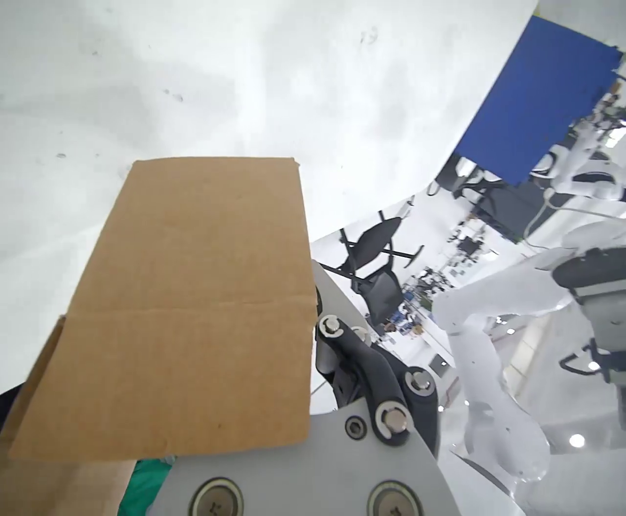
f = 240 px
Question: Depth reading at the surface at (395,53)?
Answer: approx. 9.6 inches

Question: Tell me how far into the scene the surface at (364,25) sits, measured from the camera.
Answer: approx. 7.8 inches

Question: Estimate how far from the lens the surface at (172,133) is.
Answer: approx. 6.6 inches

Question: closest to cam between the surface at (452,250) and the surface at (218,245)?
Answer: the surface at (218,245)

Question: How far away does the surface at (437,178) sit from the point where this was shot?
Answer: approx. 91.6 inches

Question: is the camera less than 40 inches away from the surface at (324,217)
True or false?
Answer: true

